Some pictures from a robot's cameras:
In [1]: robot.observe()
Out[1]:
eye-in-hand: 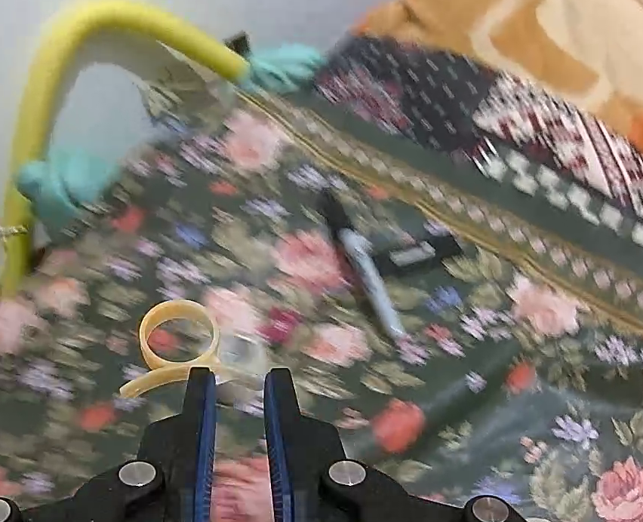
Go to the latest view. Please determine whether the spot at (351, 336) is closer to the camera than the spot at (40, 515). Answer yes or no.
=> no
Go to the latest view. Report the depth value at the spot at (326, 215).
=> Depth: 345 mm.
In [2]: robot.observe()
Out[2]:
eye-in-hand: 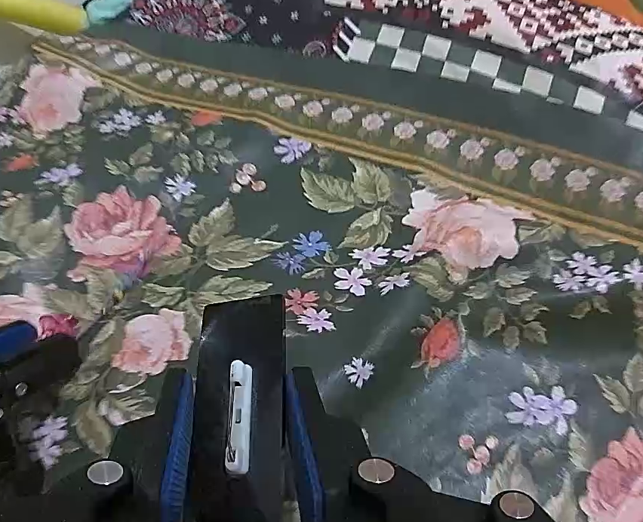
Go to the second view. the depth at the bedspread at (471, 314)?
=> Maybe 180 mm.
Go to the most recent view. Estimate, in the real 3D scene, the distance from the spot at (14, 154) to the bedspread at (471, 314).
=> Estimated: 284 mm.
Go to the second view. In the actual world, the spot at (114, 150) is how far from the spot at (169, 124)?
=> Somewhere around 36 mm.
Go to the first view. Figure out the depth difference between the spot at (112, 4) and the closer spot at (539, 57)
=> Approximately 341 mm.
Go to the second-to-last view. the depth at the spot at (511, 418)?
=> 247 mm or so.
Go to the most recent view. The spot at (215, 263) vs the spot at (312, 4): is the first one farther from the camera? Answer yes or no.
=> no
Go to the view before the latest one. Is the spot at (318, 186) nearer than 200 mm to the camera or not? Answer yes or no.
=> no
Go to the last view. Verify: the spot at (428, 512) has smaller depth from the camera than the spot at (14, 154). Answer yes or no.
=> yes
